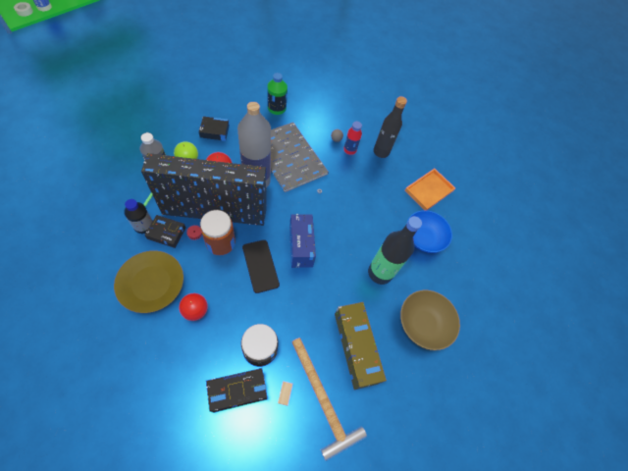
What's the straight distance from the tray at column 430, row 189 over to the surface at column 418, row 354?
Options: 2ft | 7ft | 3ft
2ft
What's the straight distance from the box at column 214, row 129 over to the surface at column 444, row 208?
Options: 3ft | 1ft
3ft
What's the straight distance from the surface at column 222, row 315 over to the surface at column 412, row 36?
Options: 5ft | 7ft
5ft
